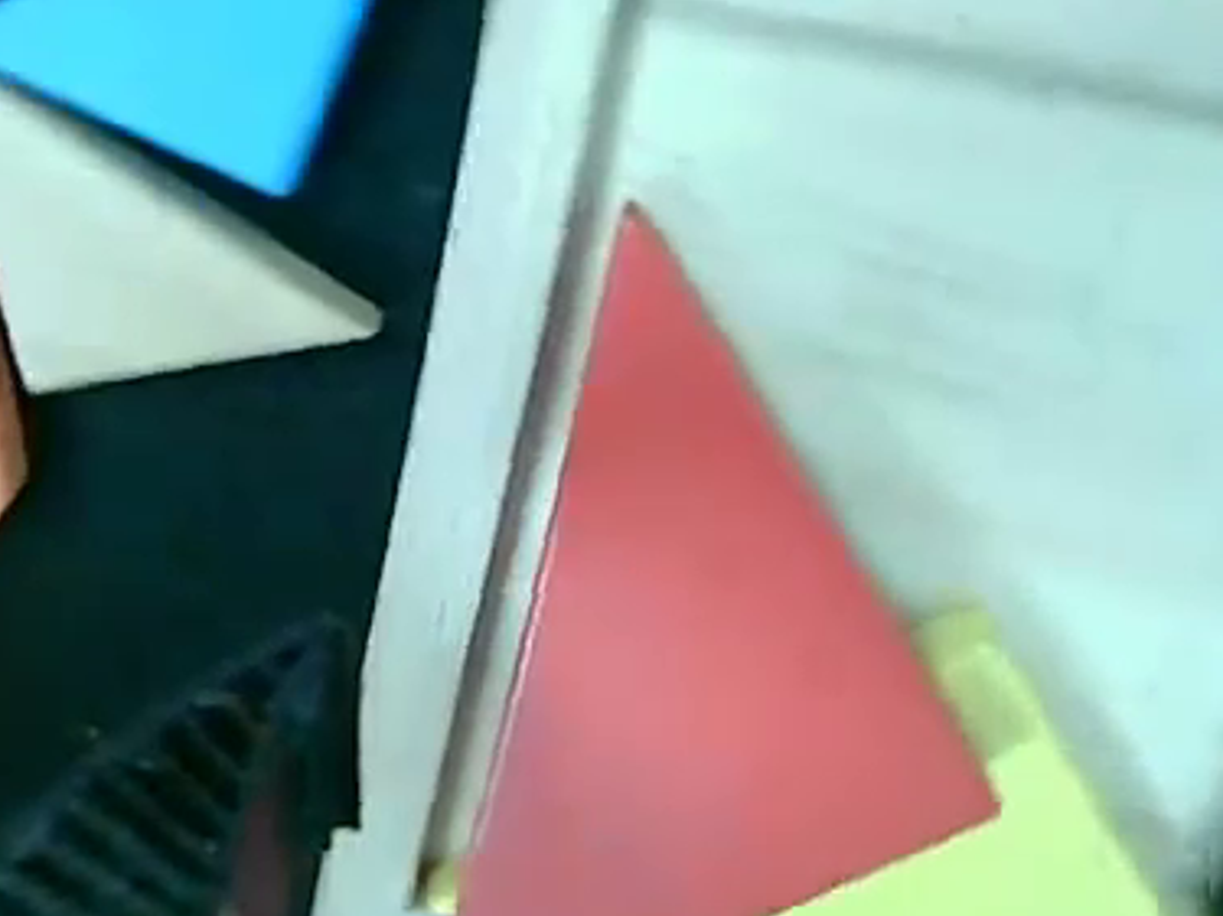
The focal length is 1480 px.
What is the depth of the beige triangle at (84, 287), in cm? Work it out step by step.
True size ≈ 2.6 cm
Opposite edges: (23, 383), (163, 168)
Size in pixels = √((163 - 23)² + (383 - 168)²) = 257 px
Distance from the camera = focal length × true size / size in pixels = 1480 × 2.6 / 257 = 15.0 cm
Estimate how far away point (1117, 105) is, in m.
0.137
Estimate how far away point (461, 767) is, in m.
0.174
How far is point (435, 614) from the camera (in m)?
0.163
